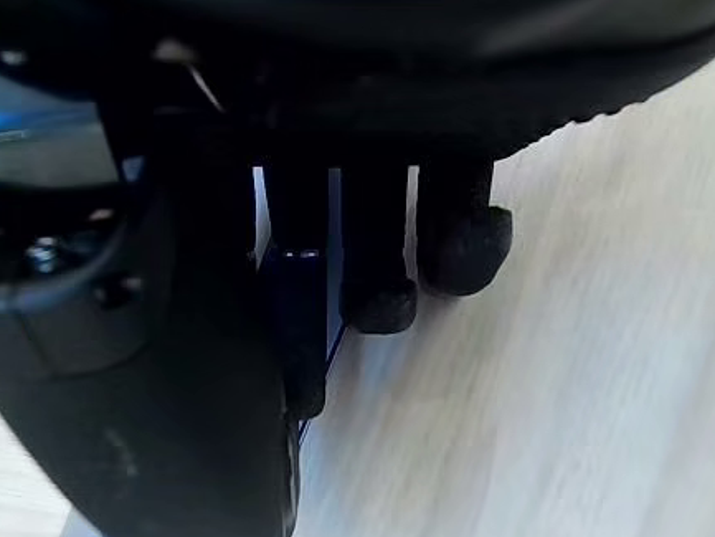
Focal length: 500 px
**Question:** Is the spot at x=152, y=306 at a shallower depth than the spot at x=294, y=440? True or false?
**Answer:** True

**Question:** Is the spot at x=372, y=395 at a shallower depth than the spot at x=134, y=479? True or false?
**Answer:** False

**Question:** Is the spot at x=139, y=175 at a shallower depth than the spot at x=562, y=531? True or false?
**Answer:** True

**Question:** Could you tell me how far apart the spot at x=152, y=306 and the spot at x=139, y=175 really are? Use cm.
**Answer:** 1.3 centimetres

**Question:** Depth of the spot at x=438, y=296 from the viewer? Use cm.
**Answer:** 13.2 centimetres

